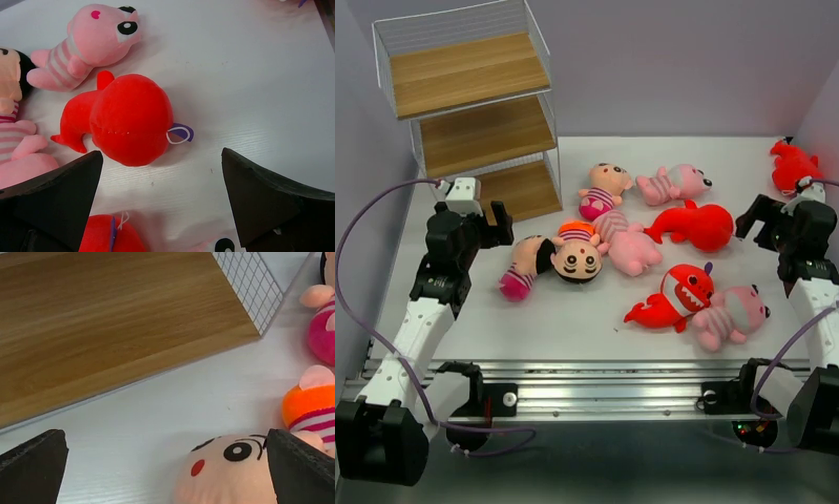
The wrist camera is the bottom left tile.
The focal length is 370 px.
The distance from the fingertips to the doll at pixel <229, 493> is 11 centimeters.
